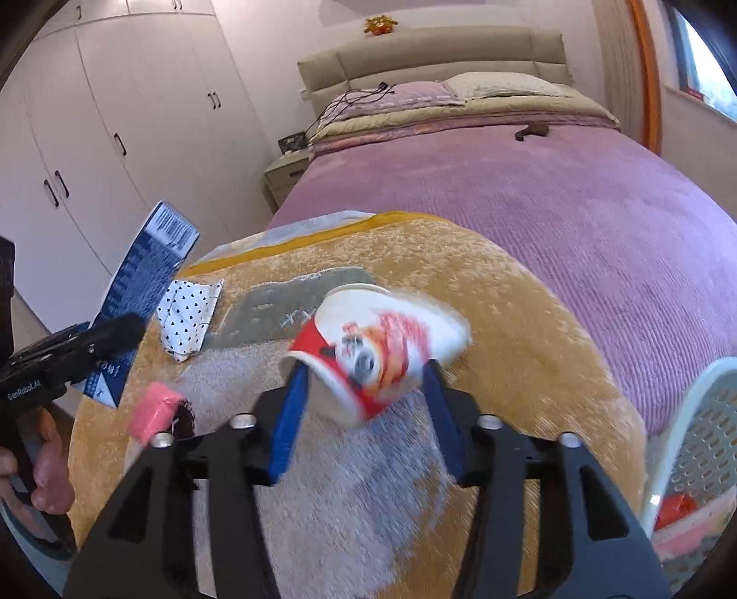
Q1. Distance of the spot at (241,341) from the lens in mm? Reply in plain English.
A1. The spot at (241,341) sits 211 millimeters from the camera.

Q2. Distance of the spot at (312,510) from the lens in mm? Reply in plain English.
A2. The spot at (312,510) sits 115 millimeters from the camera.

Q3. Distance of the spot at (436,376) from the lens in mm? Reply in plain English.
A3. The spot at (436,376) sits 105 millimeters from the camera.

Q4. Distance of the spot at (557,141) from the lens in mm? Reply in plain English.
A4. The spot at (557,141) sits 820 millimeters from the camera.

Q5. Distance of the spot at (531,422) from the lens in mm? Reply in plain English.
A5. The spot at (531,422) sits 112 millimeters from the camera.

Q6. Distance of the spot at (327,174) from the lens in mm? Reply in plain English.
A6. The spot at (327,174) sits 1025 millimeters from the camera.

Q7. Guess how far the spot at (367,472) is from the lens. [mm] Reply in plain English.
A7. The range from the camera to the spot at (367,472) is 123 millimeters.

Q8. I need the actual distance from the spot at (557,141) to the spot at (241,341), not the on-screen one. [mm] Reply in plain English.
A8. The spot at (557,141) and the spot at (241,341) are 1250 millimeters apart.

